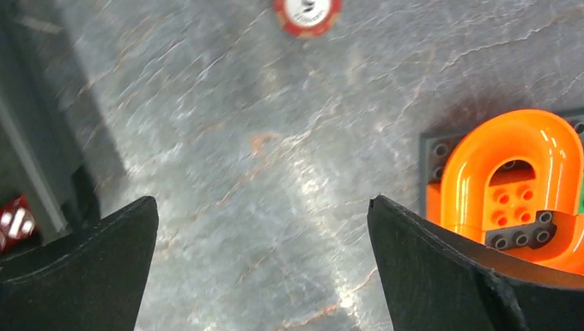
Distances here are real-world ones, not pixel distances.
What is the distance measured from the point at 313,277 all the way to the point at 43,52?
23.3 centimetres

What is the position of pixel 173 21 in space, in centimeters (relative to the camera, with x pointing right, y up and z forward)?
(-6.9, 8.4, 20.9)

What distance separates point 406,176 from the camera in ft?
0.871

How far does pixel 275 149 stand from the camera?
244 mm

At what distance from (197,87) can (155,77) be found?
0.026 meters

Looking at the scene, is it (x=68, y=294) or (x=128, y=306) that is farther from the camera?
(x=128, y=306)

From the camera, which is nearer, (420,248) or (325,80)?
(420,248)

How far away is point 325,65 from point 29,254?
0.188 m

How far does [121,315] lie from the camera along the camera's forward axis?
109 millimetres

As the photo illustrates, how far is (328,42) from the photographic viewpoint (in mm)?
227

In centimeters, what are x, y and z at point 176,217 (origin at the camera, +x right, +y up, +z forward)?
(-8.0, -3.5, 25.0)

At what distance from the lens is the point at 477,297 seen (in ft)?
0.250

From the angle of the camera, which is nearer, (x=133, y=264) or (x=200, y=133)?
(x=133, y=264)

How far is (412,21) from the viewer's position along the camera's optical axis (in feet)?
0.756

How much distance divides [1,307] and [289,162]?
7.80 inches

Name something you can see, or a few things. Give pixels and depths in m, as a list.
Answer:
- red chip [308, 1]: 0.215 m

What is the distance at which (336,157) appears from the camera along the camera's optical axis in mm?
253

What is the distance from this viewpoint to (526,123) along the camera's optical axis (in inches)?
9.22
